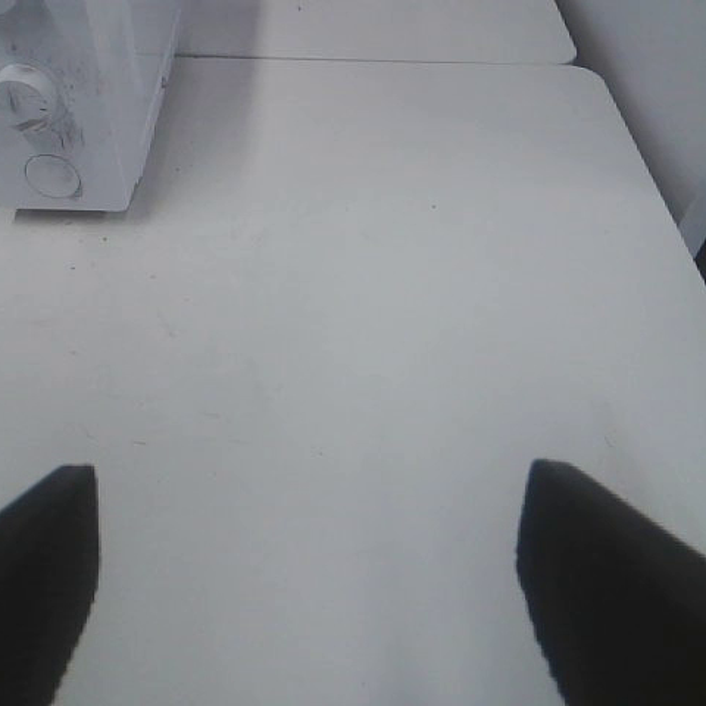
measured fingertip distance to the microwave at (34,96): 38.7 cm
